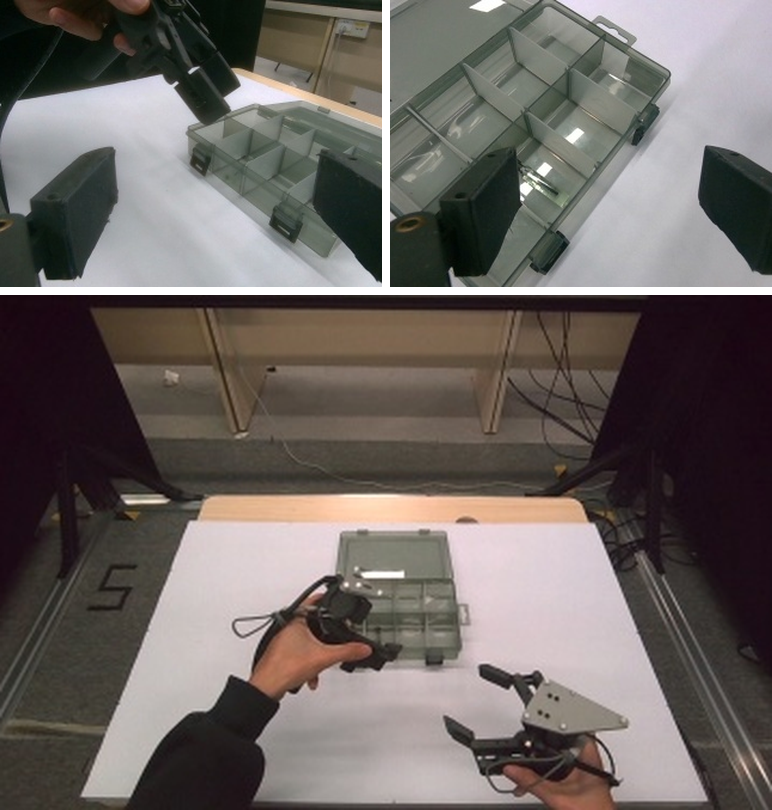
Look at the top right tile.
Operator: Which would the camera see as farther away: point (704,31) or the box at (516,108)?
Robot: point (704,31)
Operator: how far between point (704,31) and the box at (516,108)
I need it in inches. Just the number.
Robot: 8.7
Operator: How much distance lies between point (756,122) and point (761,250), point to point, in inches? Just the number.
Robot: 8.2
